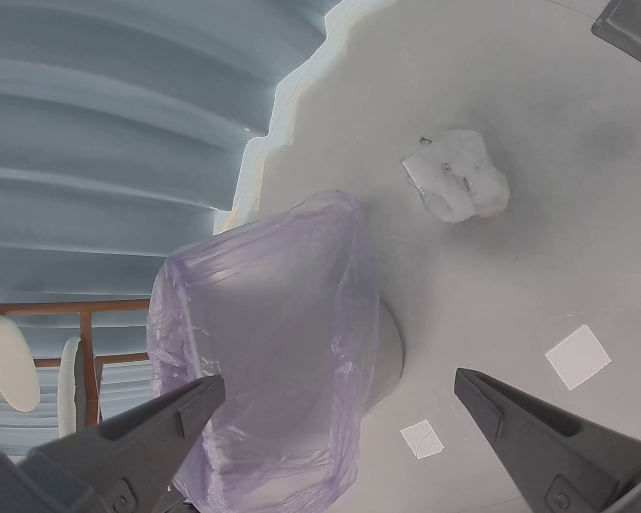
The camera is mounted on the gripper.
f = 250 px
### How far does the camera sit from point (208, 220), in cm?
71.5 cm

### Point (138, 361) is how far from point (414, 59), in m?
1.129 m

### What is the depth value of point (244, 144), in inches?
24.1 in

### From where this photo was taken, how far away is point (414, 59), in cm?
29.5 cm

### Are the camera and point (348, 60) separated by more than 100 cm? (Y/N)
N

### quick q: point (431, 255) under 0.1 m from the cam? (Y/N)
N

